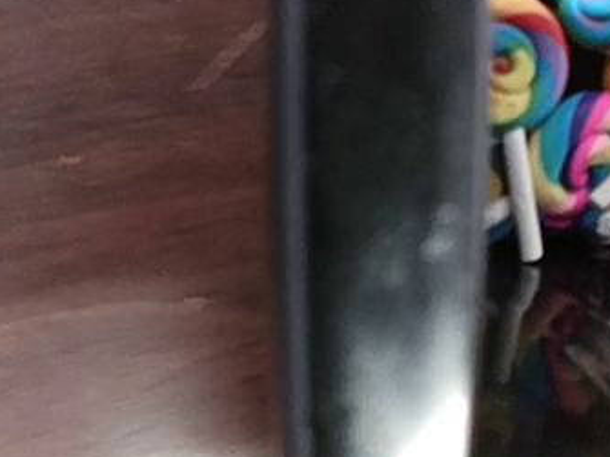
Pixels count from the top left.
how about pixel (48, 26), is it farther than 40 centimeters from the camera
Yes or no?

No.

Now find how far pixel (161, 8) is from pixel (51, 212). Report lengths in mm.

60

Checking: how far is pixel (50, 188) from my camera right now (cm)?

14.9

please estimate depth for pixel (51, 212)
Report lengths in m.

0.150

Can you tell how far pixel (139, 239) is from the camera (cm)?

15.6

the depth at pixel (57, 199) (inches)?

5.9

